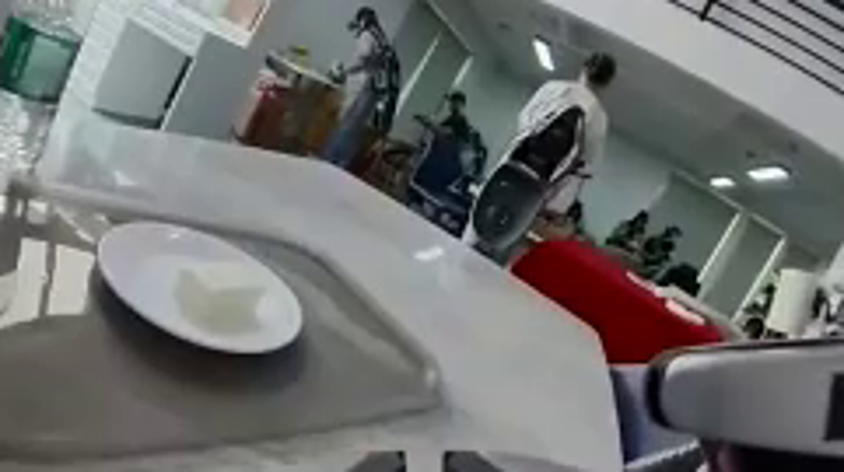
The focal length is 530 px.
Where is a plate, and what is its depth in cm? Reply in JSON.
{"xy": [152, 277], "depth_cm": 34.2}
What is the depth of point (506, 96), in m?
6.66
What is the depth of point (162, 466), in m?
0.22
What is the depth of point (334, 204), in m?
0.81
